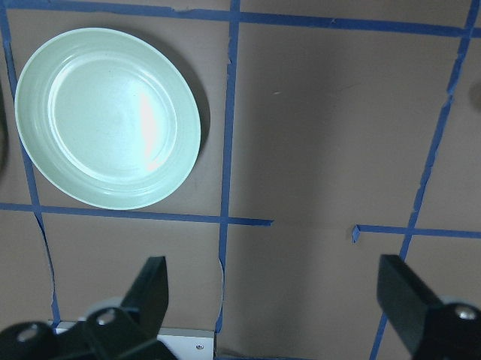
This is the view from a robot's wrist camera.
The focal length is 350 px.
Left of the end effector or right of it, where's the plate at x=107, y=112? Answer in a sentence.
Answer:
Measured against the claw, the plate lies left.
Where is the plate vertically relative to where my hand is pointing, in the wrist camera image? Answer in a sentence.
Answer:
Seen from the wrist camera, the plate sits off the gripper axis vertically, at 6.3 cm up.
How far forward along the tool axis does the plate sit relative to the gripper's fingertips? Answer in a sentence.
Answer:
The forward offset of the plate from the gripper's fingertips along the tool axis is 24.3 cm.
